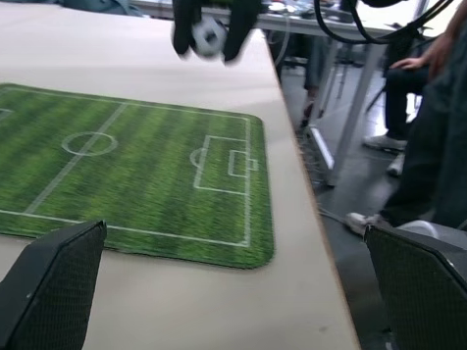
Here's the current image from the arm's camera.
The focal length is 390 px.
The soccer ball is roughly 0.9 in across.
Seen from the camera, the soccer ball lies at a depth of 9.3 in.
